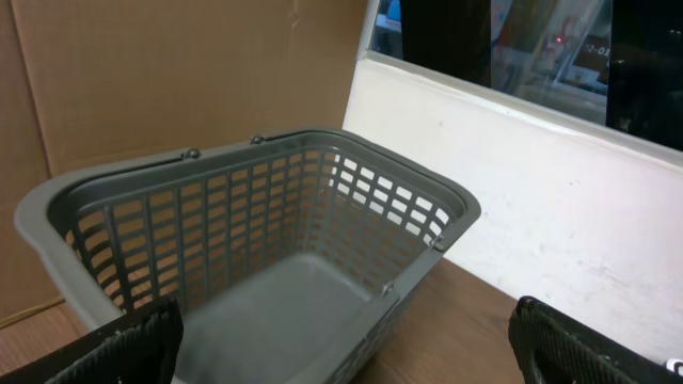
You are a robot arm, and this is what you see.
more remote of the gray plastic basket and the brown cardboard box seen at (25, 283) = the gray plastic basket
